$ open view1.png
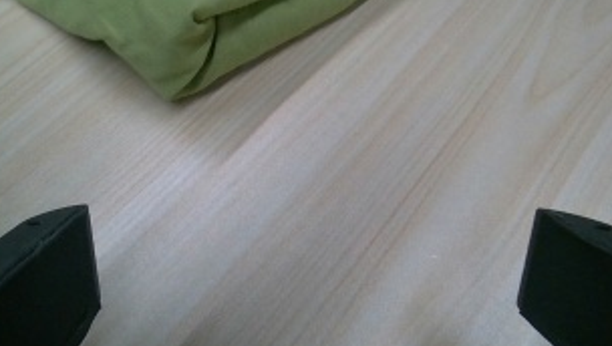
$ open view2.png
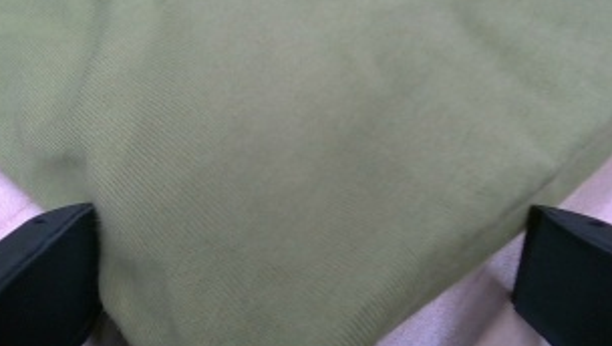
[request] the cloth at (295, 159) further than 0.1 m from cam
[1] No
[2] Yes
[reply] 1
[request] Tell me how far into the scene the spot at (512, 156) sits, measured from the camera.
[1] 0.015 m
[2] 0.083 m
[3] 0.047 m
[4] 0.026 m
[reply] 2
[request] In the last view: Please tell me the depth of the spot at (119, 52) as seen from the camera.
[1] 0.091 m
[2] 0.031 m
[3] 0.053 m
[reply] 1
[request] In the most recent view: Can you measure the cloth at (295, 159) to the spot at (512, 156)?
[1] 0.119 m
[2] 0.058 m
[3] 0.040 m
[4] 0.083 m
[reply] 3
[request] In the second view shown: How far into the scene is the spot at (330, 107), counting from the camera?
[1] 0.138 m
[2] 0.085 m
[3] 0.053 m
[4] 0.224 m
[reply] 2
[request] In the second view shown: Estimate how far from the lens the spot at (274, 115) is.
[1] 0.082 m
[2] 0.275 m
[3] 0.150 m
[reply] 1
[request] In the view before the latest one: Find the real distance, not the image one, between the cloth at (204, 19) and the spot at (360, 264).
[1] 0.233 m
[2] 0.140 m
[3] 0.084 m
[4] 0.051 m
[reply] 3
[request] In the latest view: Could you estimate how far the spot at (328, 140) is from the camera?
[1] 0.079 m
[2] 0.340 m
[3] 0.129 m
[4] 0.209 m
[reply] 1
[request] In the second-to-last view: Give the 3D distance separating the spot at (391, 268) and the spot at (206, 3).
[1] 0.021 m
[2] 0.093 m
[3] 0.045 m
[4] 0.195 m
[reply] 2
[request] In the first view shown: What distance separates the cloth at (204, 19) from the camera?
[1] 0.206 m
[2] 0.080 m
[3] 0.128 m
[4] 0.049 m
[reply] 3
